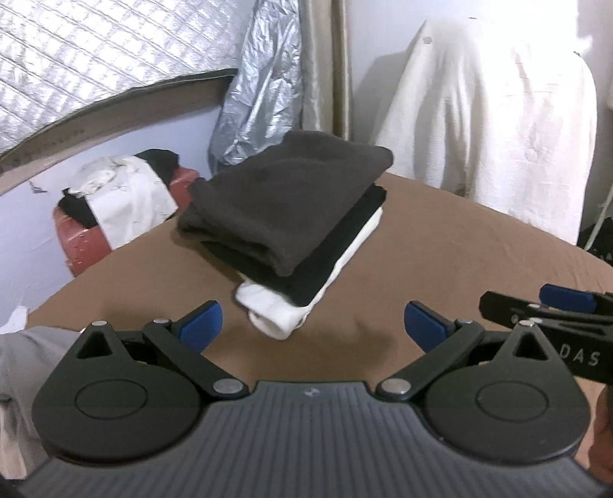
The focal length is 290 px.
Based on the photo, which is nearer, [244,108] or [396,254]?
[396,254]

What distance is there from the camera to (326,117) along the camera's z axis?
1.345m

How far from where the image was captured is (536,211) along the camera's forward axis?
0.764m

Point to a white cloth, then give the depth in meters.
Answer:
(494, 126), 0.762 meters

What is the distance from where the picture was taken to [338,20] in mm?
1110

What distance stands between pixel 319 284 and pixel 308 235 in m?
0.089

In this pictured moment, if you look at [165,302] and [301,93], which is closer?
[165,302]

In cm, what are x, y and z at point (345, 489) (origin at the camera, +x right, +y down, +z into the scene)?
(0.6, 4.0, 3.6)

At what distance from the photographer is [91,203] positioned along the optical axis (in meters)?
0.546

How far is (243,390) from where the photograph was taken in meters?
0.062

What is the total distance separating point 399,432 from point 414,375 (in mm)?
22

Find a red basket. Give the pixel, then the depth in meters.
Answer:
[84, 238], 0.542 meters

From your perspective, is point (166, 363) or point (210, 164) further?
point (210, 164)

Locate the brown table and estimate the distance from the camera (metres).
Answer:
[479,249], 0.603 metres

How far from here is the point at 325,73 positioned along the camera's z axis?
1.216 meters

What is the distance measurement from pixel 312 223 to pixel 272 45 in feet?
3.654

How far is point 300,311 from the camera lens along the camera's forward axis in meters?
0.438

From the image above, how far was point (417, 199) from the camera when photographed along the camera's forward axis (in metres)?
0.767

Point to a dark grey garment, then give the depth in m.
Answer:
(284, 199), 0.449 m

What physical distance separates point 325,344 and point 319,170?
0.952 ft

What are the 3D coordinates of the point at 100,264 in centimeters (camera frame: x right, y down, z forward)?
(-48.7, 2.8, 53.8)
